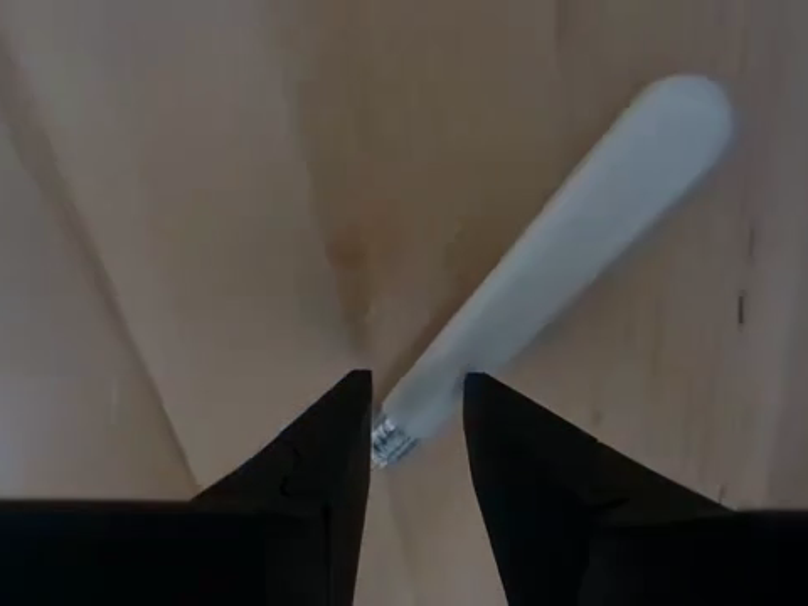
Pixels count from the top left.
Operator: My fingers vs the pale fork @ x=559, y=253: how far apart, left to right? (Unit: mm)
Robot: Right: 27 mm
Operator: Up or down in my own frame, to aim at the pale fork @ x=559, y=253?
Robot: Up
